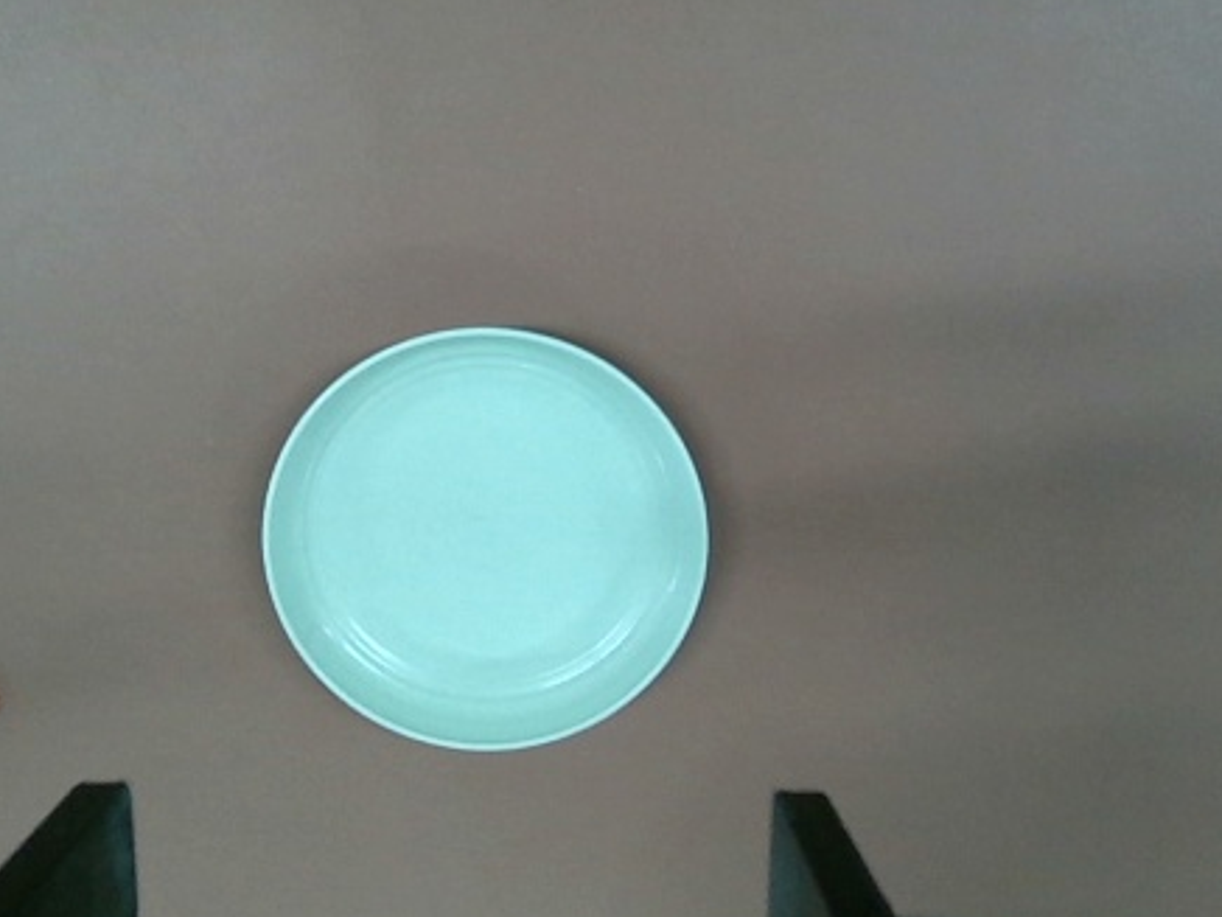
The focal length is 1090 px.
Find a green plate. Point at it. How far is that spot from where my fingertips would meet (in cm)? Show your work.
Where the fingertips would meet: pixel (462, 814), depth ≈ 16.4 cm
Green plate: pixel (486, 514), depth ≈ 50.3 cm
Ahead = object depth - fingertip depth = 50.3 - 16.4 = 33.9 cm
Right of the fingertips ≈ -1.1 cm
Down from the fingertips ≈ -1.6 cm
Total distance = √(ahead² + right² + down²) = √(33.9² + (-1.1)² + (-1.6)²) = 34.0 cm
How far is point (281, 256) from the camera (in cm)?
48.0
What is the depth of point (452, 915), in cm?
55.7
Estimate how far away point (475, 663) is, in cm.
51.9
